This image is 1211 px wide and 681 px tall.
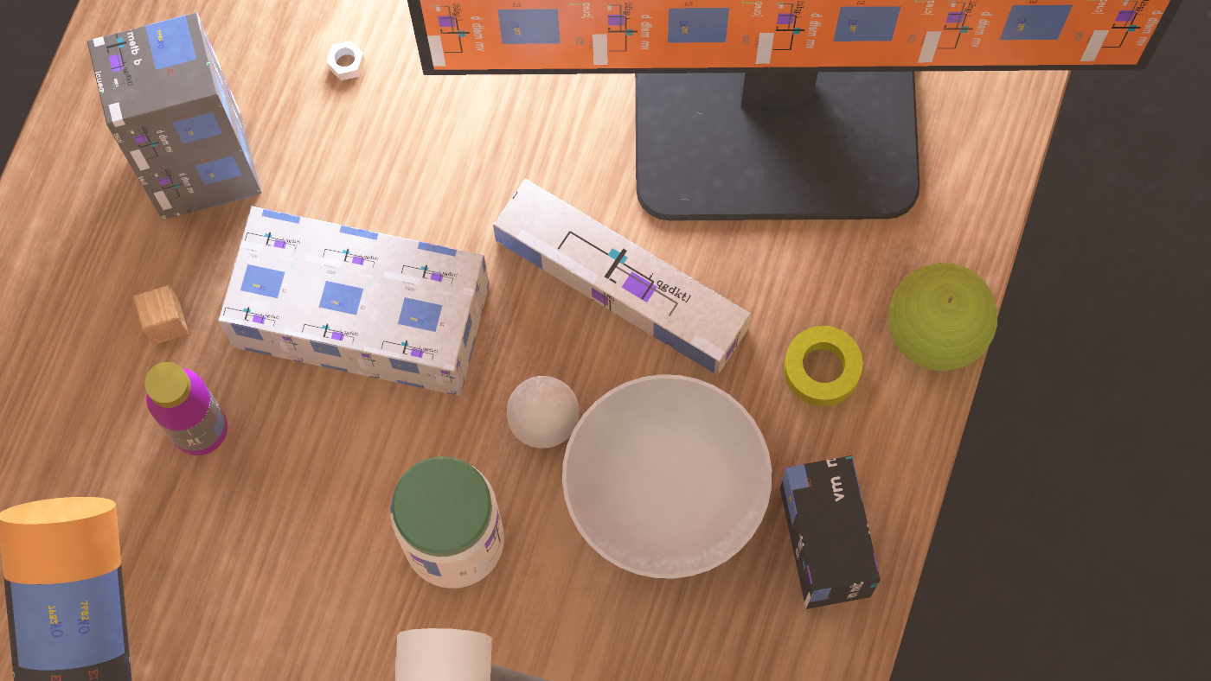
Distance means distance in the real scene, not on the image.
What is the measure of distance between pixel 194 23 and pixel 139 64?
1.89 inches

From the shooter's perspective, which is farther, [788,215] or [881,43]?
[788,215]

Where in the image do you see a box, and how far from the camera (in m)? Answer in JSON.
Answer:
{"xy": [829, 532], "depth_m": 1.575}

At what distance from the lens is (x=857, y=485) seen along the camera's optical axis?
1.585 metres

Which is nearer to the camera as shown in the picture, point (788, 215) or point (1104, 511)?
point (788, 215)

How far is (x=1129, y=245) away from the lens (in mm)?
2596

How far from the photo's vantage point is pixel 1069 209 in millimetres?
2610

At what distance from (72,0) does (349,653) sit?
52.83 inches

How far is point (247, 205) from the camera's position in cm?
172.6

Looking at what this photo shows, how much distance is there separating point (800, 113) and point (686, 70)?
0.132 m

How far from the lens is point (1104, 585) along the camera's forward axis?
247.8cm

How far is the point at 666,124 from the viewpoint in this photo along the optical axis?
1731 millimetres

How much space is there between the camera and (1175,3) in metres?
1.538

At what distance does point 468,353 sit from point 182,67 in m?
0.302

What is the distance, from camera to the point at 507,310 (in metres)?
1.698

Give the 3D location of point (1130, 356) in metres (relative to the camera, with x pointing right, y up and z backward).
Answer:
(0.606, -0.018, -2.556)

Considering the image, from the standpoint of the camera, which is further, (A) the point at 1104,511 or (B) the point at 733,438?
(A) the point at 1104,511

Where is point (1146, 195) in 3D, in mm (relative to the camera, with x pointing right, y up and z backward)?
(639, 171, -2614)
